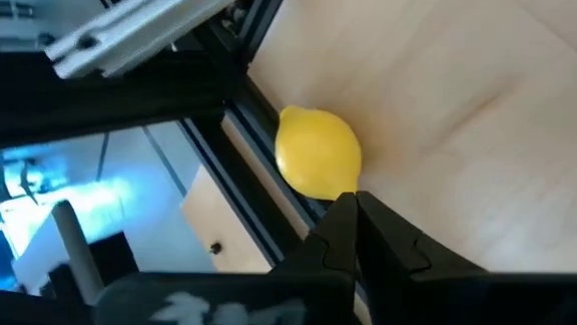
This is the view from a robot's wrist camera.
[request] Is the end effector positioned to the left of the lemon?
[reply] Nope.
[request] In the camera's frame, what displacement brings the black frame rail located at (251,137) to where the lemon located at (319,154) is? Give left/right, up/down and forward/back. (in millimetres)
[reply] Right: 45 millimetres, then down: 10 millimetres, then back: 50 millimetres.
